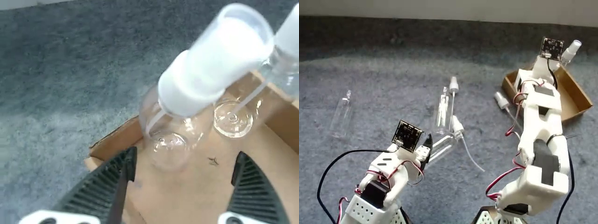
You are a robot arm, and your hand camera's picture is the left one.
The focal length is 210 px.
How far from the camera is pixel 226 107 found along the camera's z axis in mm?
204

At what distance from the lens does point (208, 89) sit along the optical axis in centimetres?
7.1

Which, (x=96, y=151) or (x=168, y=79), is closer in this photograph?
(x=168, y=79)

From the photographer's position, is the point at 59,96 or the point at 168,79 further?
the point at 59,96

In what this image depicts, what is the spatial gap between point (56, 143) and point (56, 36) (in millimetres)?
126

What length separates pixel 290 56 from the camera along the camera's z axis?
102 mm

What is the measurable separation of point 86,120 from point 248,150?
0.15 meters

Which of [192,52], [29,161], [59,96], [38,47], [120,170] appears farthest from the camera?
[38,47]

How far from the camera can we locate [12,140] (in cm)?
19.8

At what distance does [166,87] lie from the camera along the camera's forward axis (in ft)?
0.27

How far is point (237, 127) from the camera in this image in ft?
0.65

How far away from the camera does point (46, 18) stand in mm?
253

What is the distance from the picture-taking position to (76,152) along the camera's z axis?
0.19 m

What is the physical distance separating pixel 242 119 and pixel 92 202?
16.0 cm

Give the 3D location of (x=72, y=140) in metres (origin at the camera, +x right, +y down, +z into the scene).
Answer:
(-0.077, 0.026, 0.197)

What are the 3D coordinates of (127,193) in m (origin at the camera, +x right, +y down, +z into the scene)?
(-0.023, 0.068, 0.177)

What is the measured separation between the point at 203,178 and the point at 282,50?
119 mm

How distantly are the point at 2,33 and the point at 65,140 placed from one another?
0.16 m

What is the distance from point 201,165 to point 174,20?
170mm

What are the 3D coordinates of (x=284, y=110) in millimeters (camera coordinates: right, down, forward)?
(104, -1, 171)

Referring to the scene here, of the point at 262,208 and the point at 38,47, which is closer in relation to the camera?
the point at 262,208

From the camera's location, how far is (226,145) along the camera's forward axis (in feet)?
0.63

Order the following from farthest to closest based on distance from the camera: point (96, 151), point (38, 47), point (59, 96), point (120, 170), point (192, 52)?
point (38, 47) > point (59, 96) > point (96, 151) > point (120, 170) > point (192, 52)
